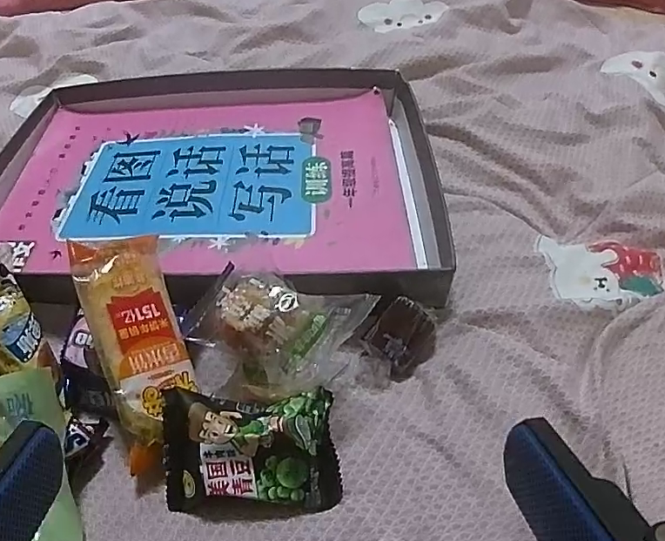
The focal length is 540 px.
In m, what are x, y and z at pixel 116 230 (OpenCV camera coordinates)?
(-0.136, -0.025, 0.317)

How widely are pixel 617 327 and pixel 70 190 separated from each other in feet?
1.204

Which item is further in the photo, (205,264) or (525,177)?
(525,177)

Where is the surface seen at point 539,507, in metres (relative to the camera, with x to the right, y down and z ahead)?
(0.042, 0.047, 0.094)

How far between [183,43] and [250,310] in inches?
15.64

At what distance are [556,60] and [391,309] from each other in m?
0.368

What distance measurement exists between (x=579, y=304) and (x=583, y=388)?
0.051 metres

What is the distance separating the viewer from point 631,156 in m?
0.358

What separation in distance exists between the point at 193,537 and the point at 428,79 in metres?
0.402

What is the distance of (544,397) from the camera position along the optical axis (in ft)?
0.761

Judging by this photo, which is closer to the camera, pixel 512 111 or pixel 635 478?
pixel 635 478

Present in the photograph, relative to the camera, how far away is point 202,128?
0.402 m

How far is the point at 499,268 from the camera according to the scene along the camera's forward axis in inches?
11.69

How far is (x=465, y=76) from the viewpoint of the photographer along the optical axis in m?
0.423

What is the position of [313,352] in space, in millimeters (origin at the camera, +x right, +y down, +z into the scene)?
(-7, 32, 210)

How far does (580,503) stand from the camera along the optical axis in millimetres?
78

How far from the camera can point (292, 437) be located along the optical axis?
0.196 m

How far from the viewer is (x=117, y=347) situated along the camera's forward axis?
20.7cm

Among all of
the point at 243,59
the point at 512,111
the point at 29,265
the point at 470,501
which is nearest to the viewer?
the point at 470,501

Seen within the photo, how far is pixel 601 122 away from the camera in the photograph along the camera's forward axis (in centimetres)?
38.3

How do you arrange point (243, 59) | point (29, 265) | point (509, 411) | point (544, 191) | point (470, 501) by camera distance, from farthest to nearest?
point (243, 59) > point (544, 191) > point (29, 265) > point (509, 411) > point (470, 501)

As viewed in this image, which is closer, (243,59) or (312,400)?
(312,400)

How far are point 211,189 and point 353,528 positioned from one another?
0.234 m
